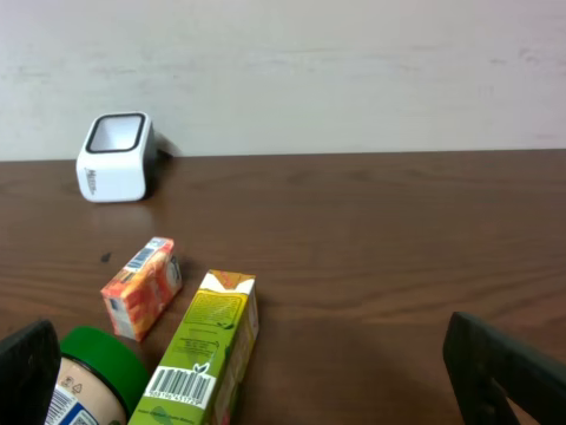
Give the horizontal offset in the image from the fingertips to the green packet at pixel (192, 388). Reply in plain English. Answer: Roughly 3 centimeters left for the green packet.
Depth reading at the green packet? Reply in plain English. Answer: Approximately 20 centimeters.
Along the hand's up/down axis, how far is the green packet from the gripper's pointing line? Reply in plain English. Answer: 10 centimeters down in the wrist view.
